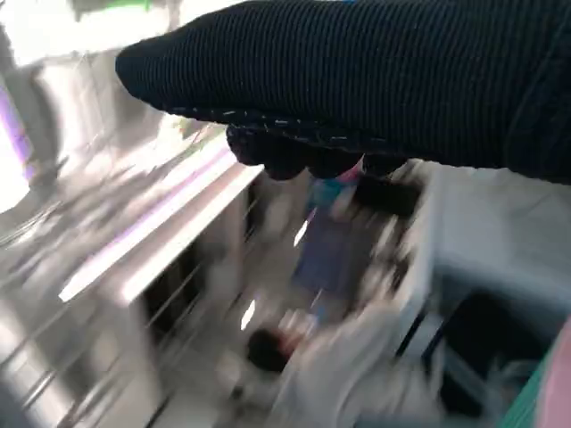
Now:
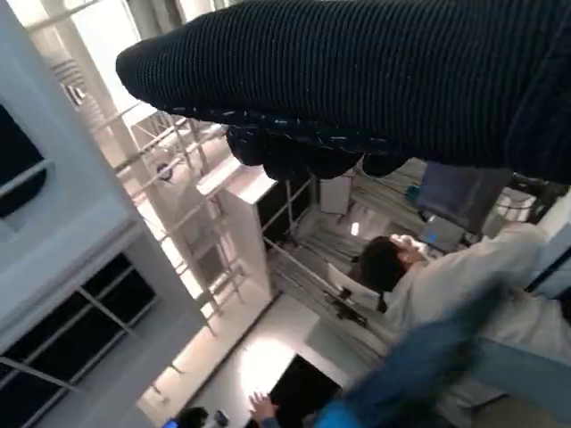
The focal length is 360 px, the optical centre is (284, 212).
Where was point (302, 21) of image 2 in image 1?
on the gripper
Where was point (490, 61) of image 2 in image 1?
on the gripper
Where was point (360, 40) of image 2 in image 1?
on the gripper
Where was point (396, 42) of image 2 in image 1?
on the gripper
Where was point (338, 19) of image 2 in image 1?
on the gripper
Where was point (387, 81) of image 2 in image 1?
on the gripper
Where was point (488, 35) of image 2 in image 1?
on the gripper
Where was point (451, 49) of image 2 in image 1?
on the gripper
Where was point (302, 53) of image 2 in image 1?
on the gripper
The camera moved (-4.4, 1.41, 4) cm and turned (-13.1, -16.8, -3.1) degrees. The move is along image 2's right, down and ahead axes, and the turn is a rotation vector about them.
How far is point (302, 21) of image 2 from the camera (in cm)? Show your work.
In image 1: it moves with the camera, so can't triangulate
Depth by eye ≈ 6.8 cm
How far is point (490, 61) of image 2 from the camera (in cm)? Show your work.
In image 1: it moves with the camera, so can't triangulate
Depth by eye ≈ 5.5 cm
